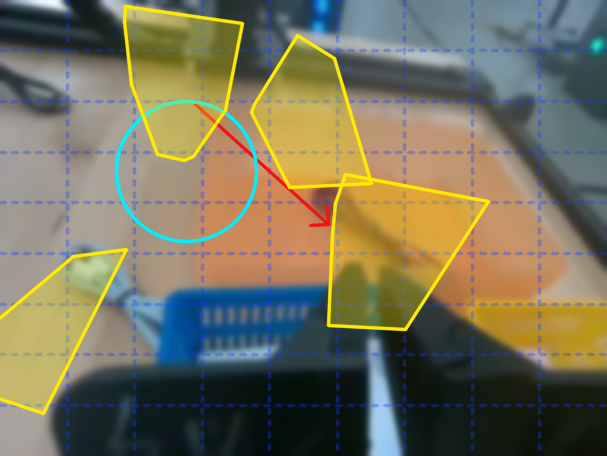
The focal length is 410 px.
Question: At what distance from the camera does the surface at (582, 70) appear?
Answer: The camera sees the surface at (582, 70) at a depth of 305 cm.

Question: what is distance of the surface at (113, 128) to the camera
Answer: The surface at (113, 128) lies at roughly 42 cm from the camera.

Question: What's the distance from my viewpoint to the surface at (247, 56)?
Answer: The estimated depth of the surface at (247, 56) from the camera is 53 cm.

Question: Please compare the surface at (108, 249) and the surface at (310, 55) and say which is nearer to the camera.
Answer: Comparing how far the surface at (108, 249) and the surface at (310, 55) are from the camera, the nearer is the surface at (108, 249).

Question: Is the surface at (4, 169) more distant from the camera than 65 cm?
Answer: No

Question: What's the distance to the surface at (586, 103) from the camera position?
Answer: The camera depth at the surface at (586, 103) is 302 cm.

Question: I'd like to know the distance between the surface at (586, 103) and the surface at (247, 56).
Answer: The distance of the surface at (586, 103) from the surface at (247, 56) is about 348 cm.

